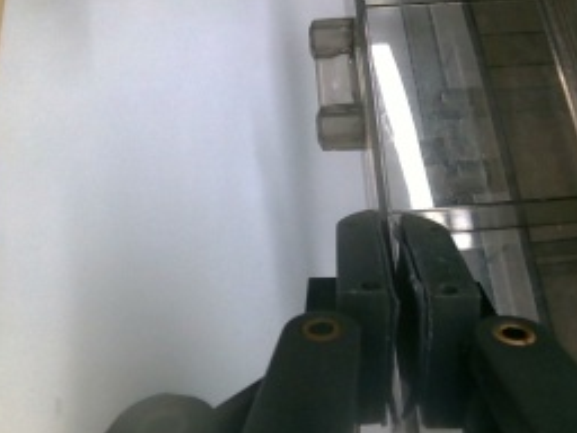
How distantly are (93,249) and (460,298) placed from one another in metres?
0.166

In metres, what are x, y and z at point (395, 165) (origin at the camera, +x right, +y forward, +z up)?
(0.044, 0.197, 0.021)

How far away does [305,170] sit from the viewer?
20.8cm

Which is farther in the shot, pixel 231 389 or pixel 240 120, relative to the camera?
pixel 240 120

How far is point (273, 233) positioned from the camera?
0.199 metres

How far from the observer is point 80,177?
0.215 m

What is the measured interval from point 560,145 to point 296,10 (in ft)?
0.446

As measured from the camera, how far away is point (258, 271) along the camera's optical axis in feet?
0.638

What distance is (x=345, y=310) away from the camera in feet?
0.254

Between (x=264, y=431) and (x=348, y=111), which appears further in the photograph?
(x=348, y=111)

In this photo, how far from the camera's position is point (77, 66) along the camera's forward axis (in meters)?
0.235

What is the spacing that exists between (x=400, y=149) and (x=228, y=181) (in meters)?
0.072

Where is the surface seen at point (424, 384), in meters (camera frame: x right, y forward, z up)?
(0.022, 0.077, -0.027)

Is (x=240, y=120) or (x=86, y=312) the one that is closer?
(x=86, y=312)

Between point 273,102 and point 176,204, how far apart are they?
2.41 inches

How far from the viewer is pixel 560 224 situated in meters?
0.180

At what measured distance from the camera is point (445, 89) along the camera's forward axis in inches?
8.07
